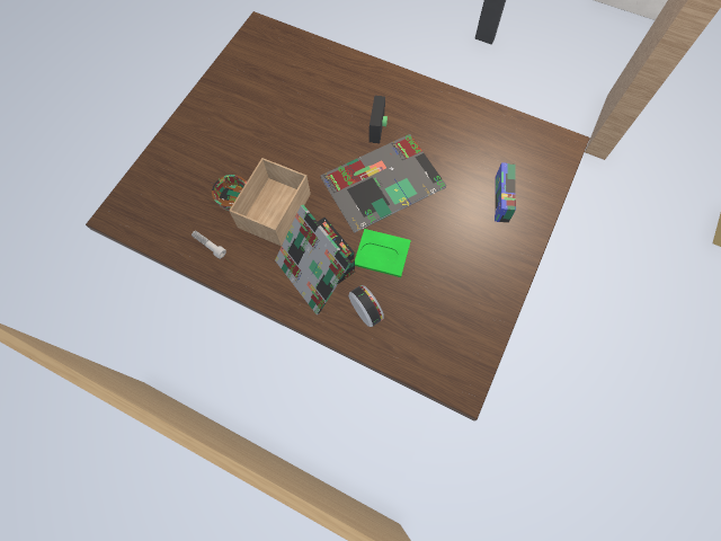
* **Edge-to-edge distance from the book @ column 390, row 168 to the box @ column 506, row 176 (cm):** 11.4
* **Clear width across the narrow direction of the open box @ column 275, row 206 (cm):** 10.6
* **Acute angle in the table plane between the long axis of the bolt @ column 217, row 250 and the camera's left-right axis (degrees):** 37
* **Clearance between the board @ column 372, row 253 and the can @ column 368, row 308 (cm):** 6.3
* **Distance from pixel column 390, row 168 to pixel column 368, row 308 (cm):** 38.3
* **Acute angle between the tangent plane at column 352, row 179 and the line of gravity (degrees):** 90
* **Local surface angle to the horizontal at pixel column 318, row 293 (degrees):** 58
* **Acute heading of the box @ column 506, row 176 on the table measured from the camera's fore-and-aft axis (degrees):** 8
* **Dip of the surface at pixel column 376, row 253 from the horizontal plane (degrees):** 1
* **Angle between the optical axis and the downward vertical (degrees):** 22
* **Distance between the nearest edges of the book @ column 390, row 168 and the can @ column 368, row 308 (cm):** 14.9
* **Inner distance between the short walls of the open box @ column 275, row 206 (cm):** 14.1
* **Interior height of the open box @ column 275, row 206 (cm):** 7.8
